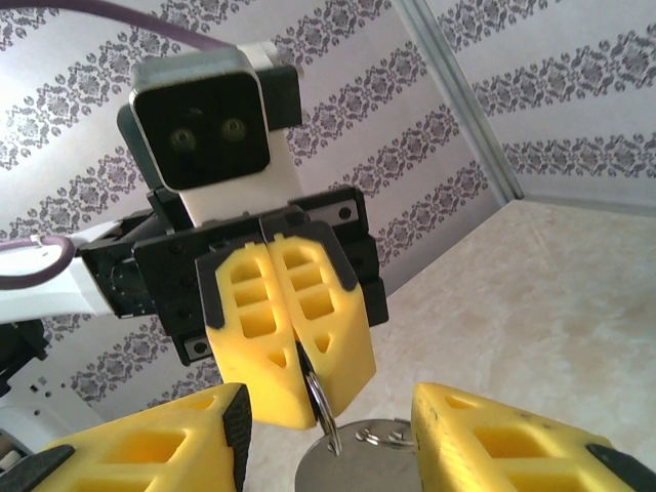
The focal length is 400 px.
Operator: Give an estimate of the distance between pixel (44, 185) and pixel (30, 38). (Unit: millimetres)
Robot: 225 mm
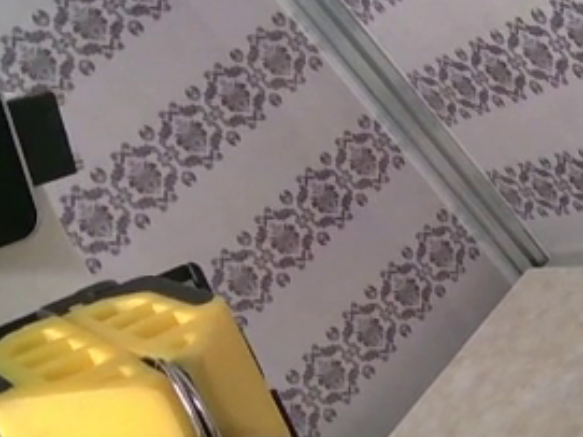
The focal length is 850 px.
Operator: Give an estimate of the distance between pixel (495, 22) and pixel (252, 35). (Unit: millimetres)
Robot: 259 mm
